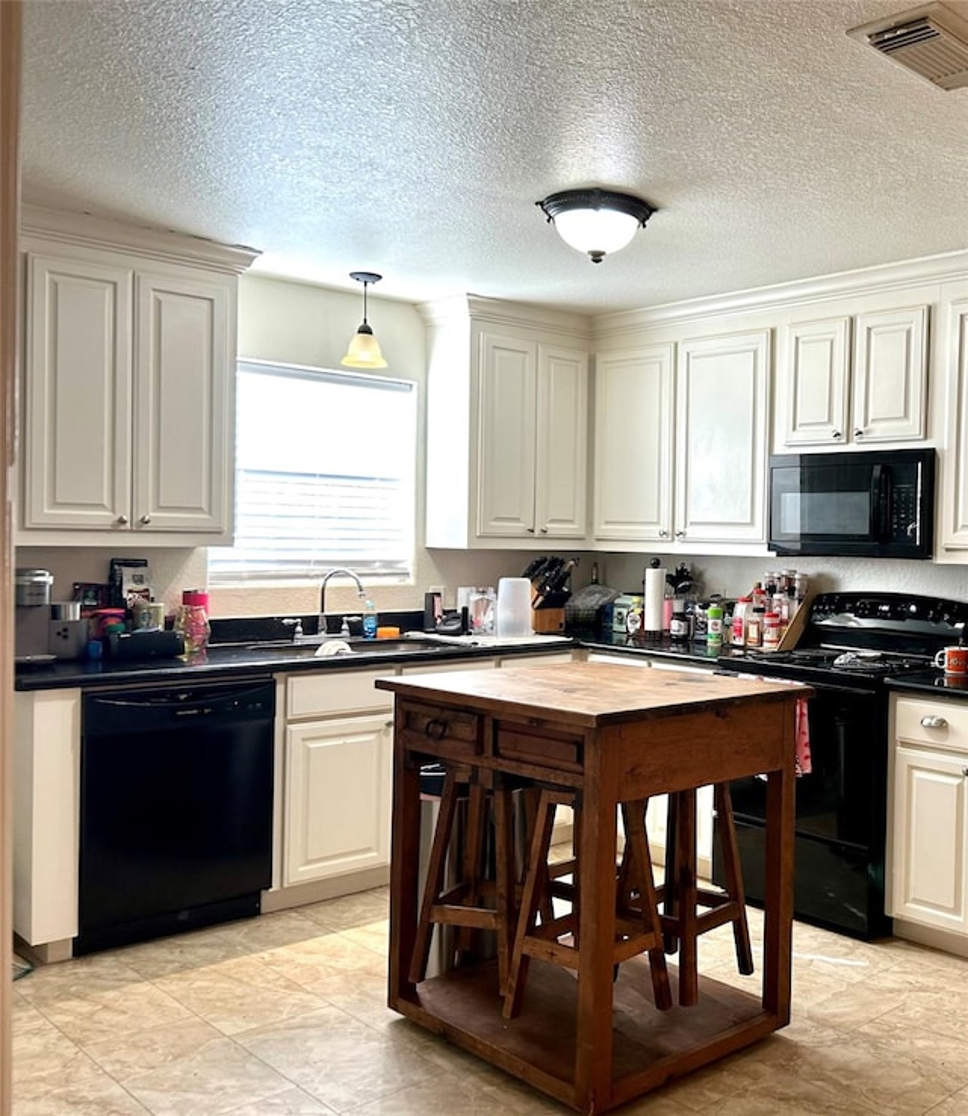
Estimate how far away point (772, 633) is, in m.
4.441
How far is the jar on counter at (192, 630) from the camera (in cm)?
409.0
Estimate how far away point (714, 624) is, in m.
4.633
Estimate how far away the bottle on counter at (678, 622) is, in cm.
485.5
